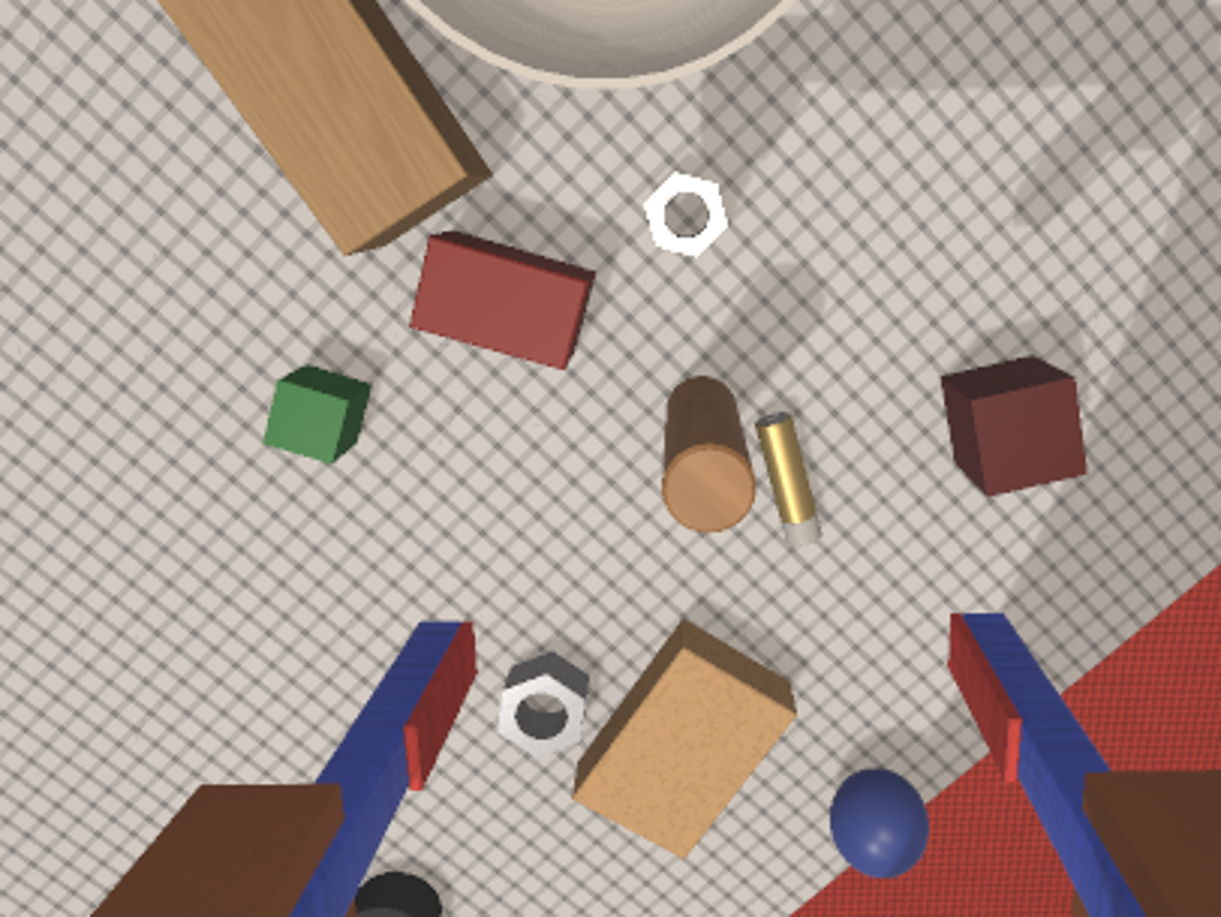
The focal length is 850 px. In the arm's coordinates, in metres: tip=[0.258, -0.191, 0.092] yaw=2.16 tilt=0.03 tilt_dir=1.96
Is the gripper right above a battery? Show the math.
Battery: pixel (789, 479)
Spot straight below the gripper: (703, 511)
Gap right in the picture ≈ 0.034 m
Gap up in the picture ≈ -0.018 m (measured in the arm's xy plane; from this camera angle, the point appears above the landing spot)
Picture right, in the arm's axes = (cos(yaw), sin(yaw)) = (cos(2.16), sin(2.16)) = (-0.556, 0.831)
Picture up, in the arm's axes = (-sin(yaw), cos(yaw)) = (-0.831, -0.556)
Move = gap right * picture right + gap up * picture up = 0.034 * (-0.556, 0.831) + (-0.018) * (-0.831, -0.556) = (-0.004, 0.038) m
New position = tip + move = (0.258, -0.191) + (-0.004, 0.038) = (0.254, -0.153) m
Distance to move = sqrt((-0.004)^2 + 0.038^2) = 0.038 m
Lined up (within 0.02 m)? 0.038 >= 0.02, so no
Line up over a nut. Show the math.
Nut: pixel (705, 233)
Spot straight below the gripper: (703, 511)
Gap right in the picture ≈ 0.003 m
Gap up in the picture ≈ 0.073 m
Picture right, in the arm's axes = (cos(yaw), sin(yaw)) = (cos(2.16), sin(2.16)) = (-0.556, 0.831)
Picture up, in the arm's axes = (-sin(yaw), cos(yaw)) = (-0.831, -0.556)
Move = gap right * picture right + gap up * picture up = 0.003 * (-0.556, 0.831) + 0.073 * (-0.831, -0.556) = (-0.062, -0.038) m
New position = tip + move = (0.258, -0.191) + (-0.062, -0.038) = (0.196, -0.229) m
Distance to move = sqrt((-0.062)^2 + (-0.038)^2) = 0.073 m
Lined up already (within 0.02 m)? 0.073 >= 0.02, so no
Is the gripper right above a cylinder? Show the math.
Cylinder: pixel (705, 458)
Spot straight below the gripper: (703, 511)
Gap right in the picture ≈ 0.001 m
Gap up in the picture ≈ 0.015 m
Picture right, in the arm's axes = (cos(yaw), sin(yaw)) = (cos(2.16), sin(2.16)) = (-0.556, 0.831)
Picture up, in the arm's axes = (-sin(yaw), cos(yaw)) = (-0.831, -0.556)
Move = gap right * picture right + gap up * picture up = 0.001 * (-0.556, 0.831) + 0.015 * (-0.831, -0.556) = (-0.013, -0.008) m
New position = tip + move = (0.258, -0.191) + (-0.013, -0.008) = (0.245, -0.199) m
Distance to move = sqrt((-0.013)^2 + (-0.008)^2) = 0.015 m
Lined up (within 0.02 m)? 0.015 < 0.02, so yes
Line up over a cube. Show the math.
Cube: pixel (1014, 425)
Spot straight below the gripper: (703, 511)
Gap right in the picture ≈ 0.109 m
Gap up in the picture ≈ 0.008 m
Picture right, in the arm's axes = (cos(yaw), sin(yaw)) = (cos(2.16), sin(2.16)) = (-0.556, 0.831)
Picture up, in the arm's axes = (-sin(yaw), cos(yaw)) = (-0.831, -0.556)
Move = gap right * picture right + gap up * picture up = 0.109 * (-0.556, 0.831) + 0.008 * (-0.831, -0.556) = (-0.067, 0.086) m
New position = tip + move = (0.258, -0.191) + (-0.067, 0.086) = (0.191, -0.105) m
Distance to move = sqrt((-0.067)^2 + 0.086^2) = 0.109 m
Lined up already (within 0.02 m)? 0.109 >= 0.02, so no
